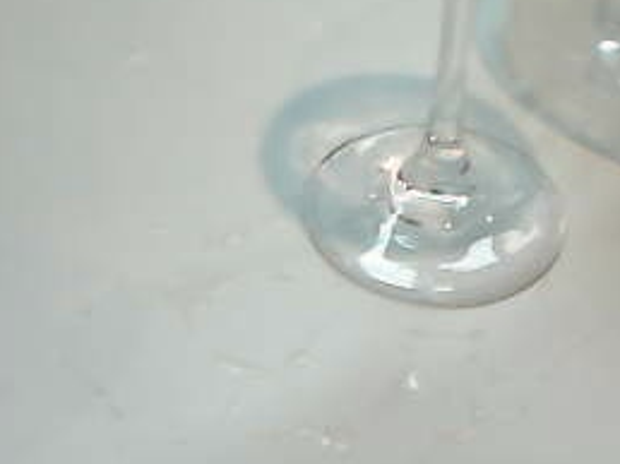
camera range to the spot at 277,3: 38.8 centimeters
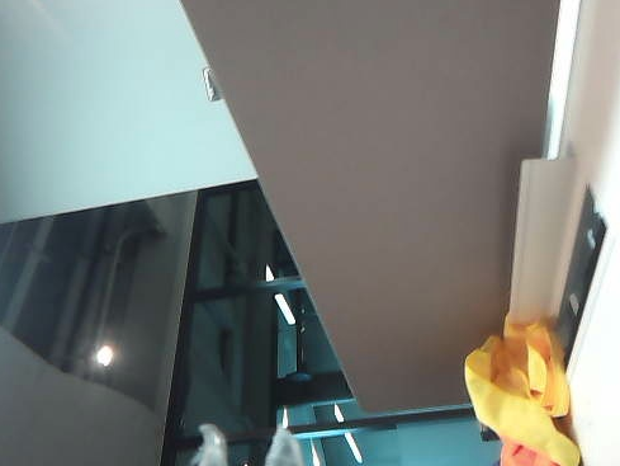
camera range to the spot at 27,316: 274.6 centimeters
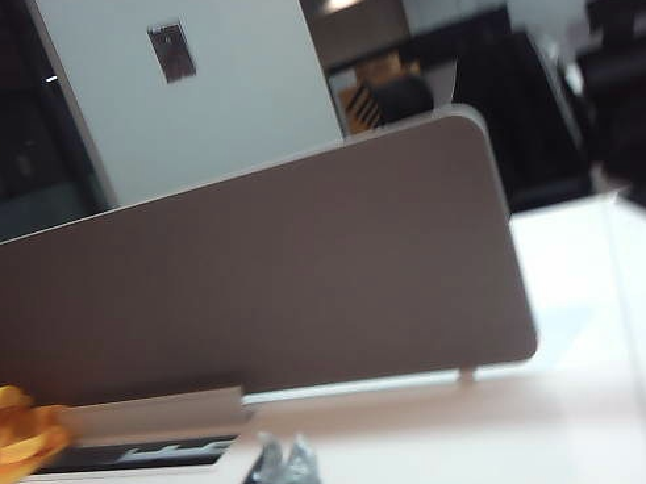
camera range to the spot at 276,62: 240.1 centimeters
